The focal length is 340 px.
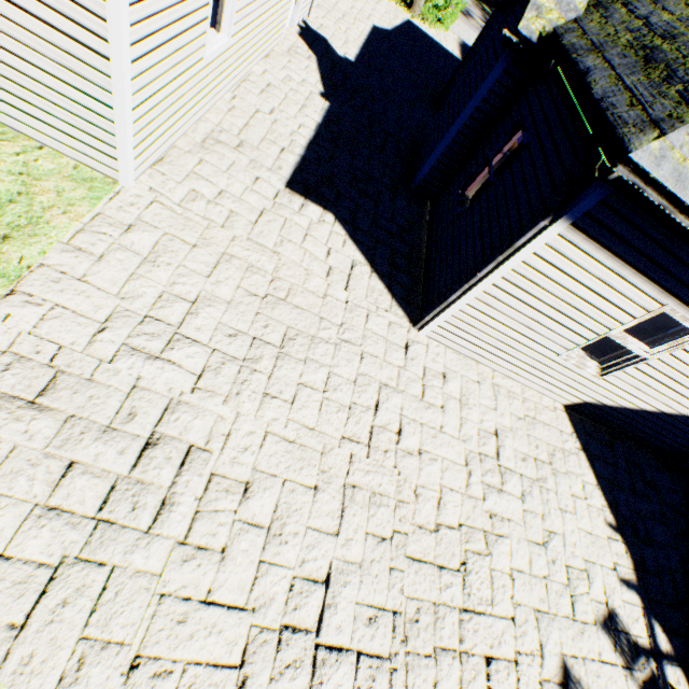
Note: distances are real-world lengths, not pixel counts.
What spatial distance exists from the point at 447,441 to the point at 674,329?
12.8 feet

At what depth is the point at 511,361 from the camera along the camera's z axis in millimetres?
6094

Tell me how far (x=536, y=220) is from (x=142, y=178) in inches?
207

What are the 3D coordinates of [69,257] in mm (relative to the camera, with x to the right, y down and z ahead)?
(-3127, -985, 3916)

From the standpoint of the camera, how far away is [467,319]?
547 cm

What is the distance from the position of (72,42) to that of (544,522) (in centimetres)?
832

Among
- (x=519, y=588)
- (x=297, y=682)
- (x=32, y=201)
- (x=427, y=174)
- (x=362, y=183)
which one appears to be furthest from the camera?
(x=427, y=174)

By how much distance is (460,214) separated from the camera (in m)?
6.46

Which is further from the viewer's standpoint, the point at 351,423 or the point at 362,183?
the point at 362,183

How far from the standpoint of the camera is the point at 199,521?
10.9 ft

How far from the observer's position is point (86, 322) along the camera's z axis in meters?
3.68

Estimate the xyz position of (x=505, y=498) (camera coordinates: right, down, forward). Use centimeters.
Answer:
(239, 230, 512)

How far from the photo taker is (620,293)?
4.54 metres

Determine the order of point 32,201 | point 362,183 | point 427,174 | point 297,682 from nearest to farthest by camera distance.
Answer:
point 297,682 < point 32,201 < point 362,183 < point 427,174

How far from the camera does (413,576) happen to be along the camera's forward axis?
3992 mm

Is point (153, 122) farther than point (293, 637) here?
Yes

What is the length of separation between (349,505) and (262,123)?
23.0 ft

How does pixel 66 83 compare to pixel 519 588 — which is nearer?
pixel 66 83

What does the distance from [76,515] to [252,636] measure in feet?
6.15

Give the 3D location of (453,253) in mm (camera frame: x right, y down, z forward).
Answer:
(1902, -1583, 5996)

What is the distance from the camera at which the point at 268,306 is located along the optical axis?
190 inches

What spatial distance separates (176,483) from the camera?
3369 millimetres

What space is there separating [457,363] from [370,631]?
4009 millimetres
